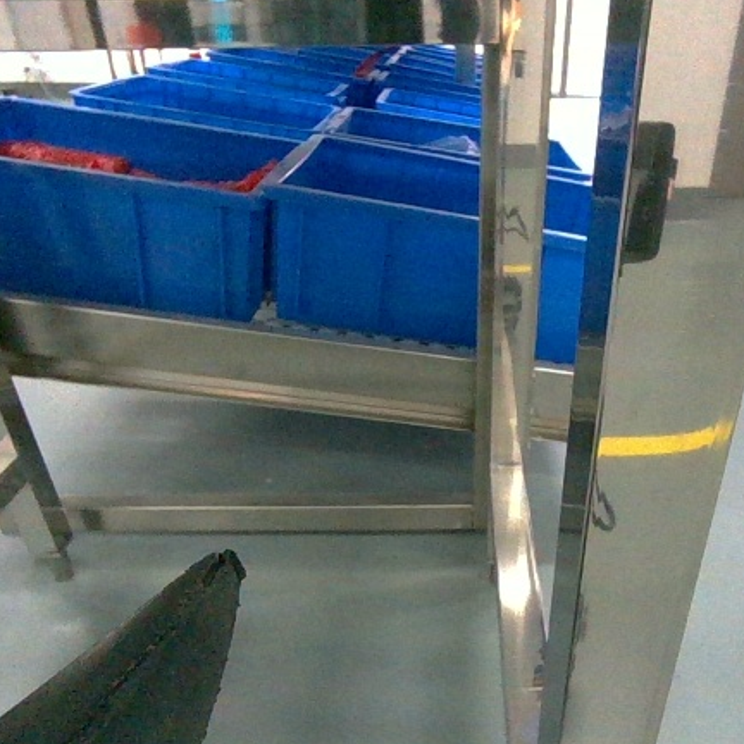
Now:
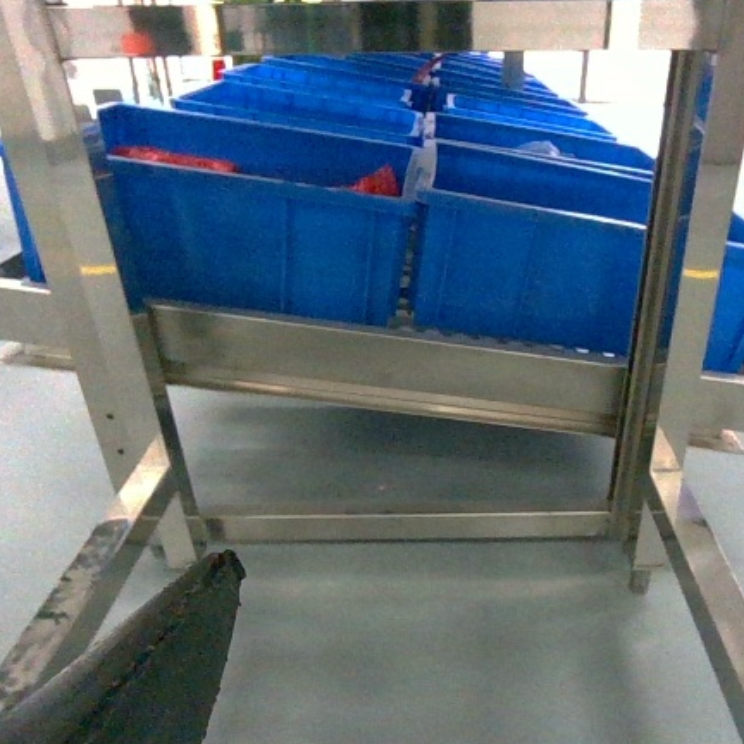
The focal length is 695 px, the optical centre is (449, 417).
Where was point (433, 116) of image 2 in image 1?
[350, 111]
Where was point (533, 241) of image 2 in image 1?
[384, 237]
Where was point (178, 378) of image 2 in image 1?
[43, 371]
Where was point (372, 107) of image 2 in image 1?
[291, 102]
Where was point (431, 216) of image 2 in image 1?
[280, 211]
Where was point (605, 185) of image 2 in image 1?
hidden
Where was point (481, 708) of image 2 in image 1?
[318, 698]
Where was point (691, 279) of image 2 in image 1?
[508, 275]
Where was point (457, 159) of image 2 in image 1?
[348, 155]
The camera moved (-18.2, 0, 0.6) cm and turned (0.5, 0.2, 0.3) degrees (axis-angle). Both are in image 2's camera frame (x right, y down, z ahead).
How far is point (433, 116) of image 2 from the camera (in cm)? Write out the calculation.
In image 1: (350, 111)
Lens distortion: small
With the camera's turn undone = (350, 111) rotated by (-0.5, -0.2, -0.3) degrees = (346, 119)
Disparity in x = 346 − 433 = -87 px
Pixels from centre = 346 − 449 = -103 px
Depth = (focal length × move right − pixels from centre × move ahead) ÷ disparity = (695 × (-18.2) − (-103) × 0.6) ÷ (-87) = (-12649 − (-61.8)) ÷ (-87) = -12587.2 ÷ (-87) = 144.7 cm
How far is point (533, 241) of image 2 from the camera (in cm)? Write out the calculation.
In image 1: (384, 237)
Lens distortion: small
With the camera's turn undone = (384, 237) rotated by (-0.5, -0.2, -0.3) degrees = (381, 244)
Disparity in x = 381 − 533 = -152 px
Pixels from centre = 381 − 449 = -68 px
Depth = (focal length × move right − pixels from centre × move ahead) ÷ disparity = (695 × (-18.2) − (-68) × 0.6) ÷ (-152) = (-12649 − (-40.8)) ÷ (-152) = -12608.2 ÷ (-152) = 82.9 cm
